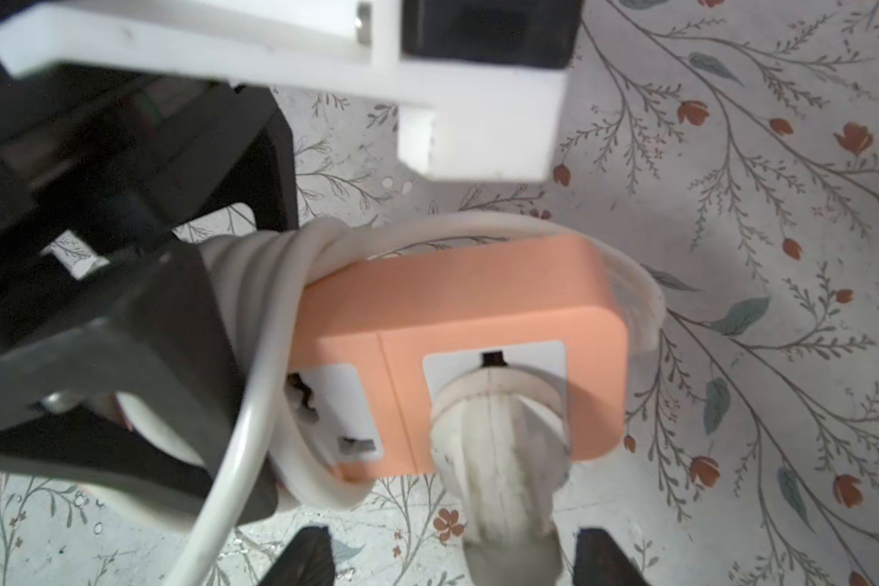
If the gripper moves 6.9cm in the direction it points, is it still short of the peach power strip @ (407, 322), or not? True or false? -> false
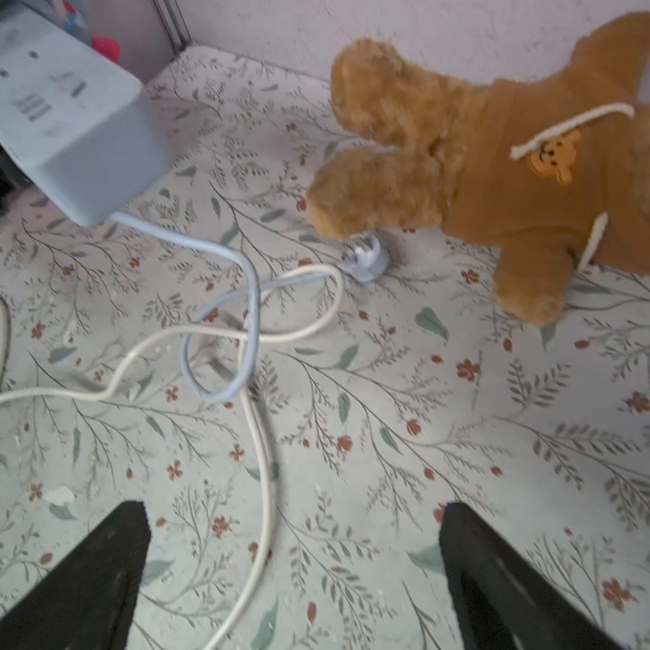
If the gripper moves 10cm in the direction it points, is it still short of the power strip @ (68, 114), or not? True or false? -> false
